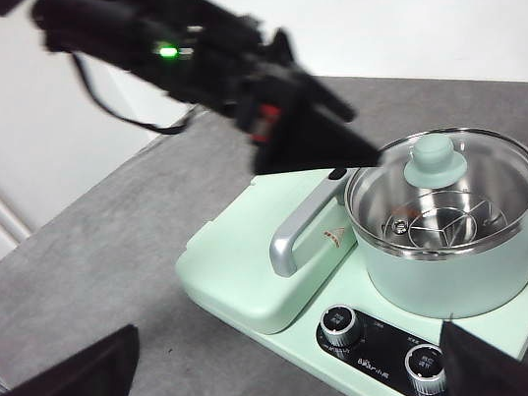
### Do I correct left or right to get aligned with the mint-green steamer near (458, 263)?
Right

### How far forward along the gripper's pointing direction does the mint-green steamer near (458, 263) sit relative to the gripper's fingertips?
7.8 inches

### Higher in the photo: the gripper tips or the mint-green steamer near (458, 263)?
The mint-green steamer near (458, 263)

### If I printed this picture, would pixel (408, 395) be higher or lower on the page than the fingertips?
Lower

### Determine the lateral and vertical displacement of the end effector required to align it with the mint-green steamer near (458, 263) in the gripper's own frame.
5.0 inches to the right, 2.8 inches down

